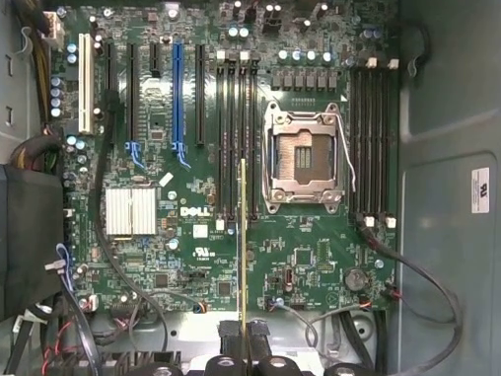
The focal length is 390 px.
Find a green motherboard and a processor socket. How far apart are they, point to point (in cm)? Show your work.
Green motherboard: at (224, 72), depth ≈ 35.4 cm
Processor socket: at (301, 161), depth ≈ 36.0 cm
Difference across the image ≈ 10.7 cm
Depth difference = 36.0 − 35.4 = 0.6 cm
Distance = √(difference across the image² + depth difference²) = √(10.7² + 0.6²) = 10.7 cm
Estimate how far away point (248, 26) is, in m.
0.357
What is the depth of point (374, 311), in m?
0.384
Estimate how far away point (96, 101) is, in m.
0.352
